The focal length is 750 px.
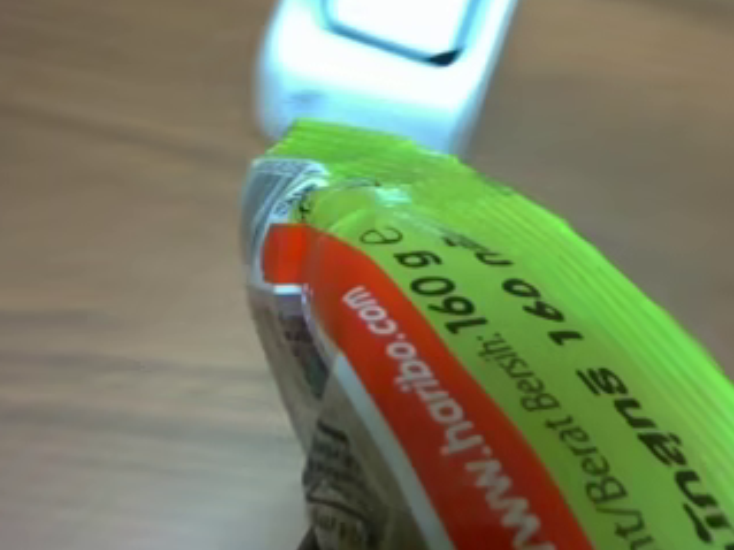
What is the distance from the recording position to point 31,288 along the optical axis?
13.28 inches

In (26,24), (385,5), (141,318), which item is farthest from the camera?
(26,24)

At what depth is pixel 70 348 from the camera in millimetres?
328

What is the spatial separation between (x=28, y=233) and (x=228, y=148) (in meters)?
0.098

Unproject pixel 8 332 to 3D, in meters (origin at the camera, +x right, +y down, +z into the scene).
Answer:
(-0.153, 0.024, 0.330)

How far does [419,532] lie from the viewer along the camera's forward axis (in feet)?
0.203

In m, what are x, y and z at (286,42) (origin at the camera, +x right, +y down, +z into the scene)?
(-0.034, -0.099, 0.313)

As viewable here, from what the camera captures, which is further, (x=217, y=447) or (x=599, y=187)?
(x=599, y=187)

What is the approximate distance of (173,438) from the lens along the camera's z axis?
0.317m

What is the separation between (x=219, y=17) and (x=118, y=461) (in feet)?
0.745

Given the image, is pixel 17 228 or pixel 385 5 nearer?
pixel 385 5

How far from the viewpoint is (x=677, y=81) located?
0.385 meters

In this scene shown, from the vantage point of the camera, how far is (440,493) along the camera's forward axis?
0.203 feet

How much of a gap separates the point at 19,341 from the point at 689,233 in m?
0.310

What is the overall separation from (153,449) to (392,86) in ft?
0.585

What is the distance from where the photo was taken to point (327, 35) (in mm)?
310

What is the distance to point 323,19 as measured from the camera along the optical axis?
311 mm

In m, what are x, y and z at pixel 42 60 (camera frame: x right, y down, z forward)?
(-0.164, -0.109, 0.379)

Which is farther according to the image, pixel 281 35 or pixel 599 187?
pixel 599 187

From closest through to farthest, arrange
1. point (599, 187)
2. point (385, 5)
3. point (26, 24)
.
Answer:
point (385, 5) → point (599, 187) → point (26, 24)

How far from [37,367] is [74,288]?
36 mm

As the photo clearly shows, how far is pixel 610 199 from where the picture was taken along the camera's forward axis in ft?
1.180

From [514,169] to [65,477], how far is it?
240 millimetres
